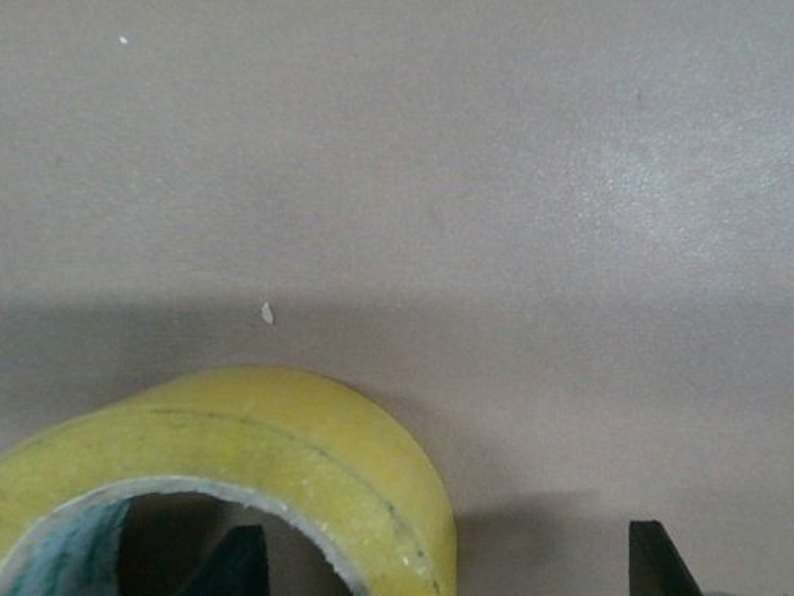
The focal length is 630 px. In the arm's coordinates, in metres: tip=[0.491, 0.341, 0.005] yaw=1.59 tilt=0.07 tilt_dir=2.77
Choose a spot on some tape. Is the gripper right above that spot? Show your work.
Tape: at (286, 443)
Spot straight below the gripper: (448, 535)
Offset right in the image: about -0.029 m
Offset up in the image: about 0.037 m
Image right, in the arm's axes = (cos(yaw), sin(yaw)) = (cos(1.59), sin(1.59)) = (-0.019, 1.000)
Image up, in the arm's axes = (-sin(yaw), cos(yaw)) = (-1.000, -0.019)
Move = offset right * image right + offset up * image up = -0.029 * (-0.019, 1.000) + 0.037 * (-1.000, -0.019) = (-0.036, -0.030) m
New position = tip + move = (0.491, 0.341) + (-0.036, -0.030) = (0.455, 0.311) m
Distance to move = sqrt((-0.036)^2 + (-0.030)^2) = 0.047 m
Lined up (within 0.02 m)? 0.047 >= 0.02, so no
